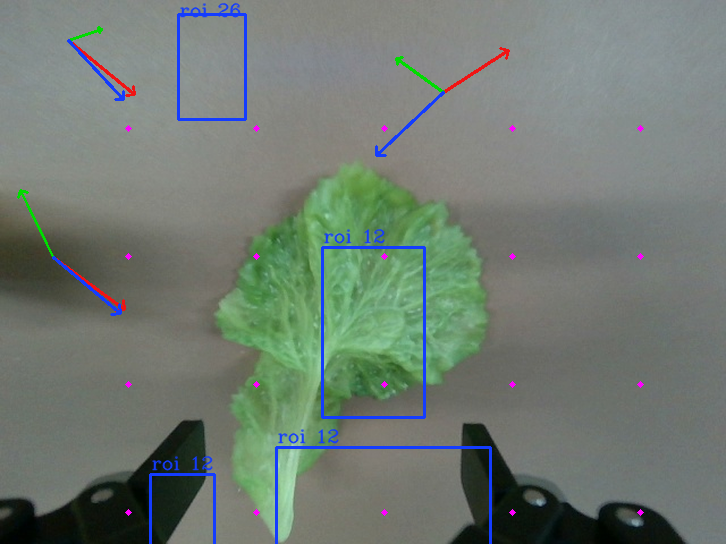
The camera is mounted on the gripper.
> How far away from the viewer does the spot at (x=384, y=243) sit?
It's about 196 millimeters away.
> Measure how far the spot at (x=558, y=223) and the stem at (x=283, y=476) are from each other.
~175 millimeters
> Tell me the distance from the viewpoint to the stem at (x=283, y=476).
The camera is 197 millimeters from the stem at (x=283, y=476).
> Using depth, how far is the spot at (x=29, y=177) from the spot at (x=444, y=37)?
About 194 millimeters.
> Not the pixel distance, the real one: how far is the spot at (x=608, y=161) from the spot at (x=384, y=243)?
Somewhere around 114 millimeters.
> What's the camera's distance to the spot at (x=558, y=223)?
Close to 213 millimeters.
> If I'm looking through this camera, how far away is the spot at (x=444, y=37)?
188 millimeters or so.
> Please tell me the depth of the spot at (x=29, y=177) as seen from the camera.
The depth is 195 millimeters.
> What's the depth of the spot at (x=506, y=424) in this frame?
It's about 243 millimeters away.
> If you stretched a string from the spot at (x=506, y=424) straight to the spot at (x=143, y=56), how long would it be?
About 253 millimeters apart.
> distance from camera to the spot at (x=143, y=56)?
184 millimeters from the camera.
